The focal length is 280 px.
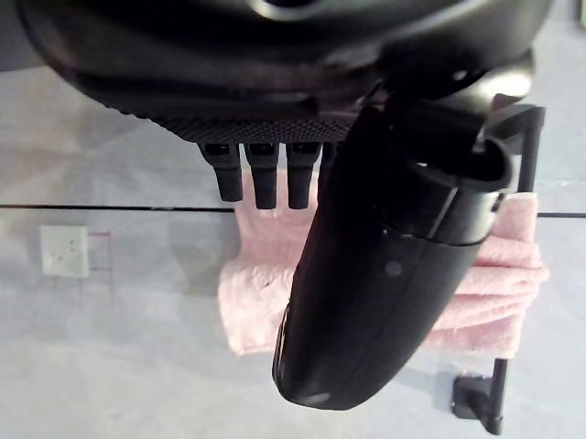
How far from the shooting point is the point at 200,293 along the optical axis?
415 mm

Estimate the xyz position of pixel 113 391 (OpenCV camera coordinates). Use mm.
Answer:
(-317, 267, 454)

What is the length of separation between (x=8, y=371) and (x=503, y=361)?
793mm

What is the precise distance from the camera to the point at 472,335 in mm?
287

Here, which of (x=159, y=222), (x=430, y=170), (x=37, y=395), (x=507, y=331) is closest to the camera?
(x=430, y=170)

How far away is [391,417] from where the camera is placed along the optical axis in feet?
1.25

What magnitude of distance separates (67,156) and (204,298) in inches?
12.58

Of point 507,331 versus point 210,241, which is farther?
point 210,241

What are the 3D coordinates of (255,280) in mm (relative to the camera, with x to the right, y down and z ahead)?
(-54, 54, 296)

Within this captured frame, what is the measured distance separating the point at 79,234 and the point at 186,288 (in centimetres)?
20.5

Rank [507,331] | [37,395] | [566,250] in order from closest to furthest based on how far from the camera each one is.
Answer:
[507,331] → [566,250] → [37,395]

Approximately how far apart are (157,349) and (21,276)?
28.6cm

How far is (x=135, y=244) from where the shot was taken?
430 millimetres

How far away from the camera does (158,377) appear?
17.24 inches

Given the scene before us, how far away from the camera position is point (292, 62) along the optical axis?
47 millimetres

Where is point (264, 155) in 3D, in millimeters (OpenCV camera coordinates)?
(-19, -35, 128)

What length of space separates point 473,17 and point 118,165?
0.50 meters

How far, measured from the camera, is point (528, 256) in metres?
0.27

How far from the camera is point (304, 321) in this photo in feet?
0.21

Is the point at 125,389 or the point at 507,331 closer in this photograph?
the point at 507,331

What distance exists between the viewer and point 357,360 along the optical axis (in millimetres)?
63

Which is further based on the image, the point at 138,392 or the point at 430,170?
the point at 138,392

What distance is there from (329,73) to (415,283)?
0.136 feet
